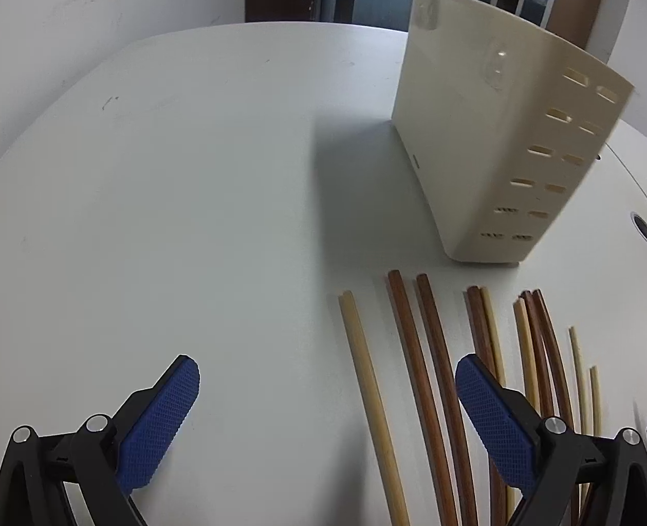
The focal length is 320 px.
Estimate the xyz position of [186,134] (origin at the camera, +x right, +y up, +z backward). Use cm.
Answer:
(-13.6, 12.8, -27.6)

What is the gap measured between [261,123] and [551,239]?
0.977 feet

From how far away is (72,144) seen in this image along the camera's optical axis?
270 millimetres

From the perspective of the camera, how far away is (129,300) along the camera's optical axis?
0.553 feet

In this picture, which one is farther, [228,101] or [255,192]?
[228,101]

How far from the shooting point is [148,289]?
0.573ft

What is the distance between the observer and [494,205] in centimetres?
15.7

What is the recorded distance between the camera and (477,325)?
0.177m

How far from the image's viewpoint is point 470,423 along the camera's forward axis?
14.2cm

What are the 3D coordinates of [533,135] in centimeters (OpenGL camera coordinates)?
(10.0, 6.2, -11.8)

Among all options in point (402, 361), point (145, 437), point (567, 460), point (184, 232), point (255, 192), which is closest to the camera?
point (567, 460)

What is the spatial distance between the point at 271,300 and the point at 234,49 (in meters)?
0.503

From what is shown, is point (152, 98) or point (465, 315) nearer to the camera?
point (465, 315)

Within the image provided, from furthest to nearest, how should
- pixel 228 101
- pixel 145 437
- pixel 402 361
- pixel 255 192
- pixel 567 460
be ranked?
1. pixel 228 101
2. pixel 255 192
3. pixel 402 361
4. pixel 145 437
5. pixel 567 460

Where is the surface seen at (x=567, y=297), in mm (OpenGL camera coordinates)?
(195, -26, -197)

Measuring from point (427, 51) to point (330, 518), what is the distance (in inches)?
11.84

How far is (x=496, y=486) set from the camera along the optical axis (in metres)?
0.119

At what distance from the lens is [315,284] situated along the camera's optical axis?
187mm

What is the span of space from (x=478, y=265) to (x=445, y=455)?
0.132 meters

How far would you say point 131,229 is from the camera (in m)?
0.201

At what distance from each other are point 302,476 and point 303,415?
31mm

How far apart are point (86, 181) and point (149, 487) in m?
0.264

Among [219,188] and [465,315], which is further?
[219,188]
